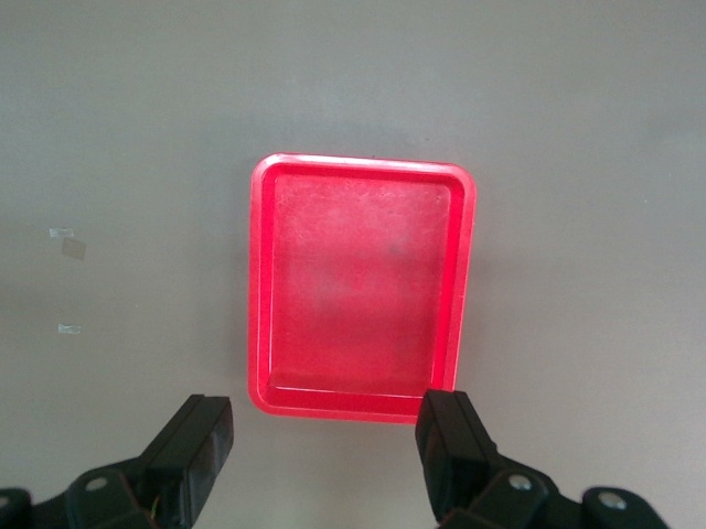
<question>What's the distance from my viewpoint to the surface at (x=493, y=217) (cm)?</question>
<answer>~53 cm</answer>
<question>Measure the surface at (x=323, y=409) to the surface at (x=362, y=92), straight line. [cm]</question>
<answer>~40 cm</answer>
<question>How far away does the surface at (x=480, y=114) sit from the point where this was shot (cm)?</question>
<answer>~51 cm</answer>
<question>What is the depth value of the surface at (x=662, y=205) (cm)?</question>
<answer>~52 cm</answer>
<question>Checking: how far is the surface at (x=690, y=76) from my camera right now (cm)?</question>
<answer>~49 cm</answer>
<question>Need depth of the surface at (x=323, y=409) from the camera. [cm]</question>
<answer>~55 cm</answer>
